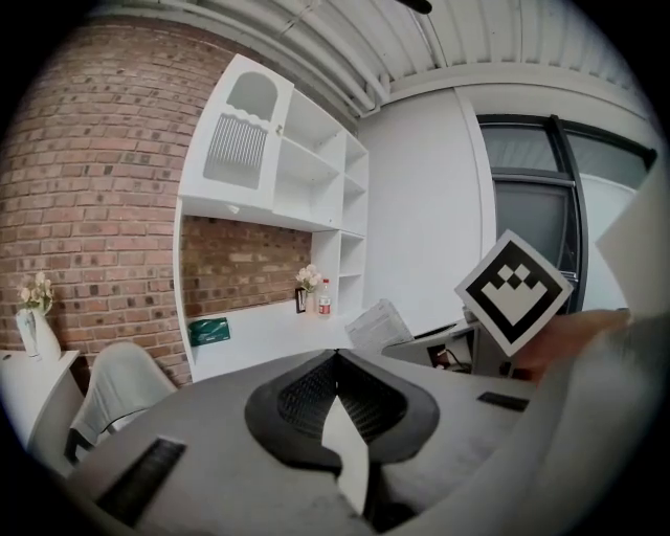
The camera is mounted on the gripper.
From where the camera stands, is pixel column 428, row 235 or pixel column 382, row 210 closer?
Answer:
pixel column 428, row 235
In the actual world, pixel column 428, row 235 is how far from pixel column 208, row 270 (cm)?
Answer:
138.9cm
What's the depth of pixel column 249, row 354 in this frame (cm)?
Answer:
48.2cm
